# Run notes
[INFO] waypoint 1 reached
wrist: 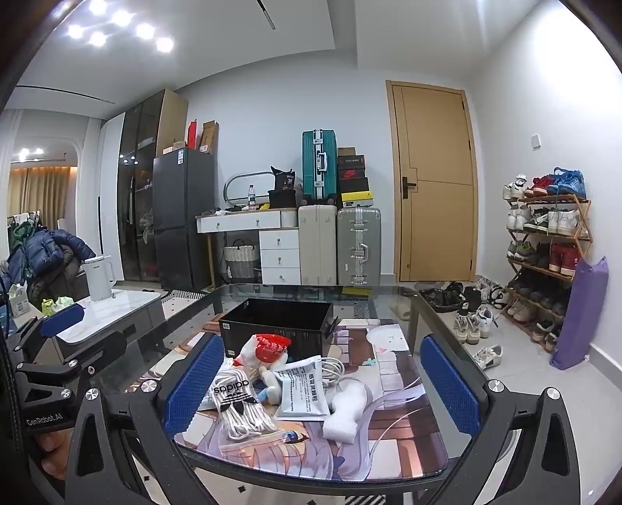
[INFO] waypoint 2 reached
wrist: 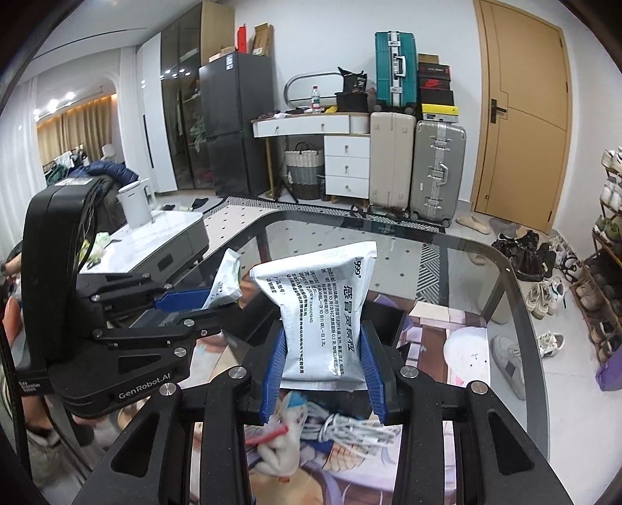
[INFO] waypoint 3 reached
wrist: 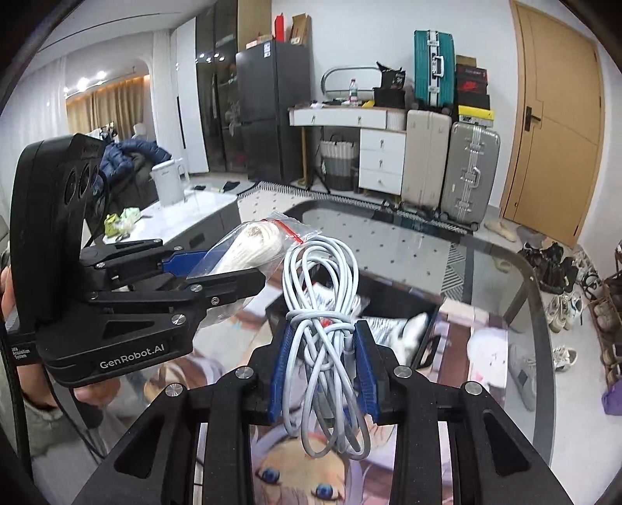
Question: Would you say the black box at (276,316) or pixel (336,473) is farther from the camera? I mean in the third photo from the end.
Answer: black box at (276,316)

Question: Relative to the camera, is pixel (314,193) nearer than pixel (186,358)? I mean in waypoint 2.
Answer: No.

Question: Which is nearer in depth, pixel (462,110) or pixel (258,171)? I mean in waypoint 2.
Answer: pixel (462,110)

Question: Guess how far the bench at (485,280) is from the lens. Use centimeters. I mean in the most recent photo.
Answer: 48

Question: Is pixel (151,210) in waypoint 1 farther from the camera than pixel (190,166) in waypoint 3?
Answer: No.

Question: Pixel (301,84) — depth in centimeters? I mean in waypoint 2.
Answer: 169

